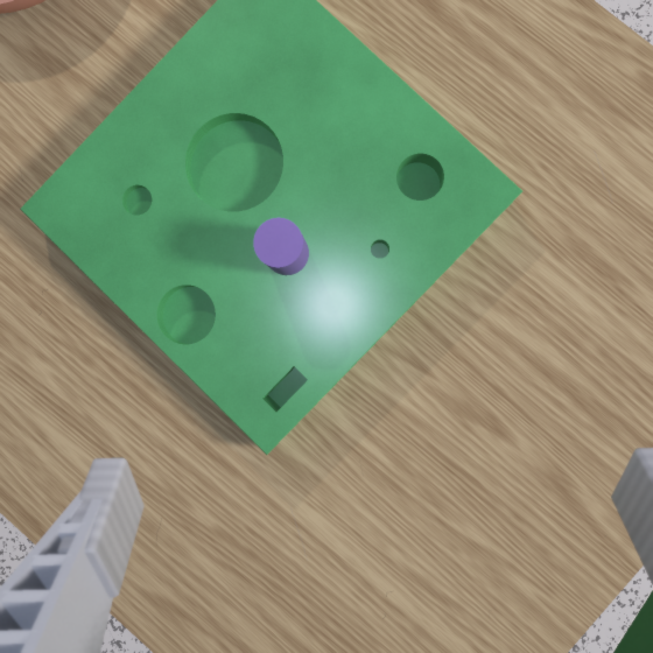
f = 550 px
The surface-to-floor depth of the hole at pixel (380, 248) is 1.0 cm.
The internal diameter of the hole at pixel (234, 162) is 5.4 cm.
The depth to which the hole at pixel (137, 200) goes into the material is 0.6 cm.
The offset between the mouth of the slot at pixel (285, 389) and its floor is 1.9 cm.
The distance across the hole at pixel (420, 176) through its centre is 2.5 cm.
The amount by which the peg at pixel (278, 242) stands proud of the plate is 3.3 cm.
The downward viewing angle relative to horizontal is 87°.
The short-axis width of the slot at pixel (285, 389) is 1.0 cm.
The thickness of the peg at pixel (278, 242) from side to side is 2.4 cm.
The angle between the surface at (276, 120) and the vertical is 90°.
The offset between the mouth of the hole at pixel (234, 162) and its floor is 1.0 cm.
